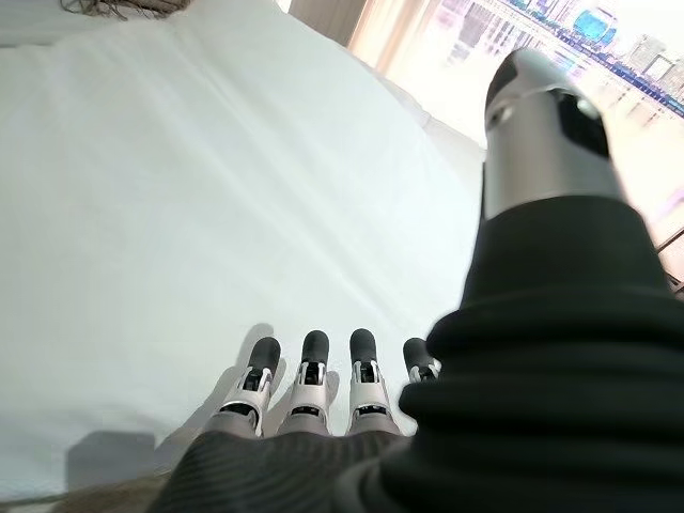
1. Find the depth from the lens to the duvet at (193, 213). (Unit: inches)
11.1 in
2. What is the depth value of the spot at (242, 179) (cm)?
33.5 cm
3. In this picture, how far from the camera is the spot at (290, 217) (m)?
0.326 m
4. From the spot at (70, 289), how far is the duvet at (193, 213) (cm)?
10.5 cm
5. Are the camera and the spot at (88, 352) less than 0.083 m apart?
no
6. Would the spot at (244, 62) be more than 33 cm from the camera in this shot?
yes
